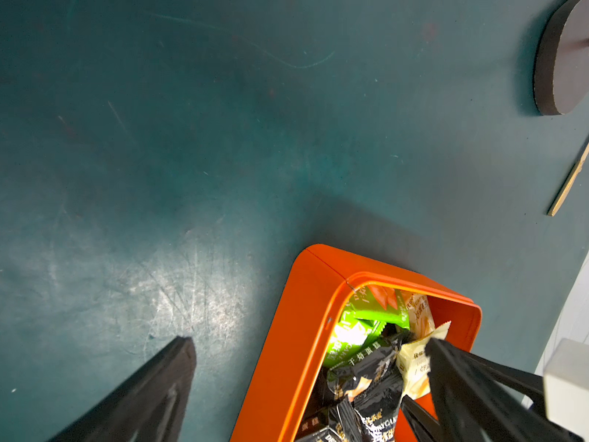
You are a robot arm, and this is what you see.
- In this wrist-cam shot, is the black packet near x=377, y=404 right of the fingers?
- yes
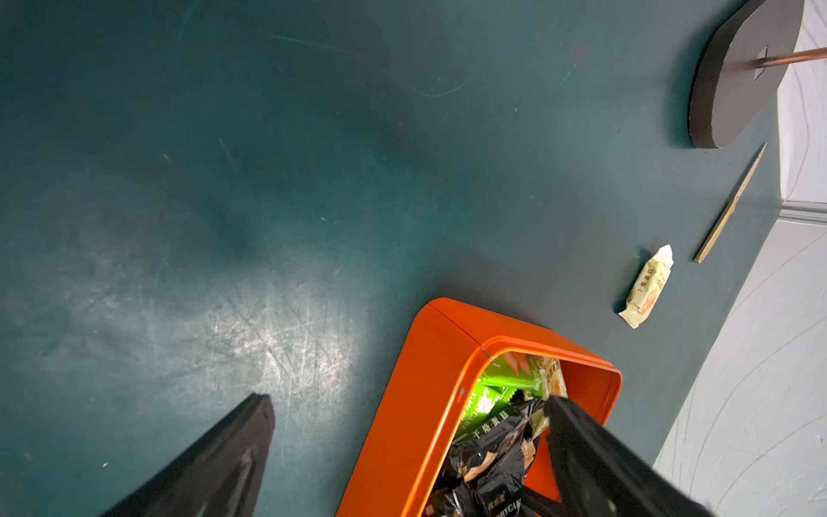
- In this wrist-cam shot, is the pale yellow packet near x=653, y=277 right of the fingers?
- yes
